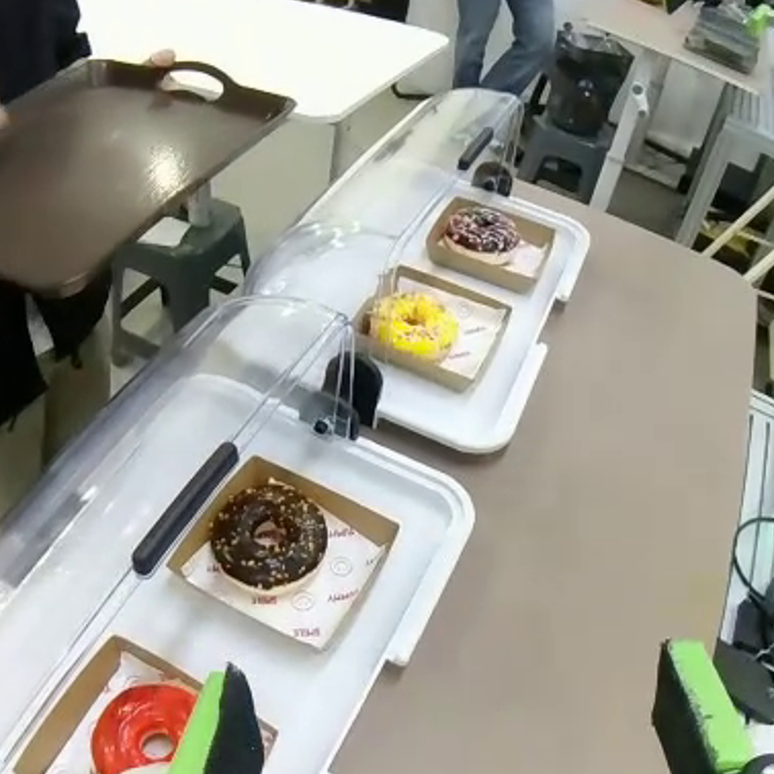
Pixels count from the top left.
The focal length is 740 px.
How broad is the donut seen at (267,533)?
A. 4 centimetres
B. 9 centimetres
C. 20 centimetres
D. 44 centimetres
Answer: B. 9 centimetres
Depth reading at the cardboard box seen at (523,271)?
A. 88 centimetres
B. 186 centimetres
C. 41 centimetres
Answer: A. 88 centimetres
How far into the scene is the paper seen at (308,613), counting from the camera?
A. 57 centimetres
B. 109 centimetres
Answer: A. 57 centimetres
